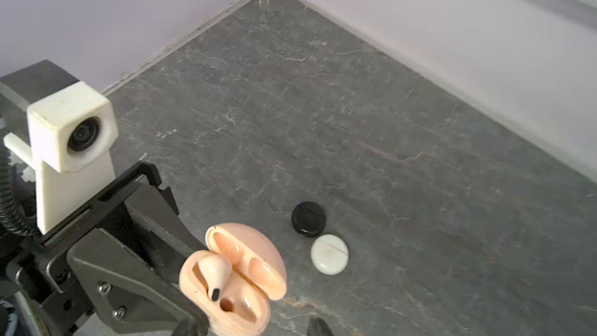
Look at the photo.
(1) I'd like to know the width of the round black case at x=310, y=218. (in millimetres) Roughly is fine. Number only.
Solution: 51
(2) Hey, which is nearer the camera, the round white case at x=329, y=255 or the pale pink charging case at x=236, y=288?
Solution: pale pink charging case
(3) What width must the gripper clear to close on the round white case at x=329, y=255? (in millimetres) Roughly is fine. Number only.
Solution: 51
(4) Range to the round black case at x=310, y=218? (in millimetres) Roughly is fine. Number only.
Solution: 469
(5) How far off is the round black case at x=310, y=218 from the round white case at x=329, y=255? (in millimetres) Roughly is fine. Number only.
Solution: 54
